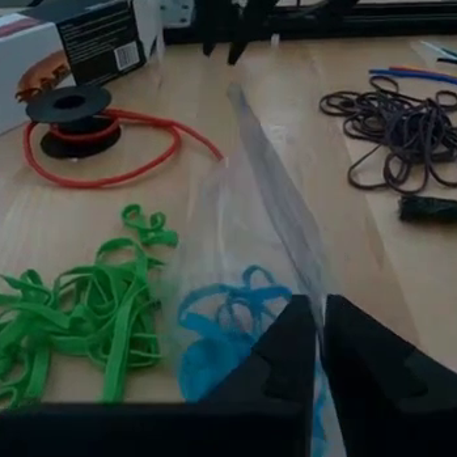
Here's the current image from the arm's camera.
the black spool at pixel (67, 106) in-plane gripper correction - 19.1 centimetres to the left / 3.9 centimetres up
gripper lateral delta to the box at pixel (73, 41) - 21.2 centimetres to the left
the box at pixel (73, 41) above/below tool axis (wrist cam) - 9.6 centimetres up
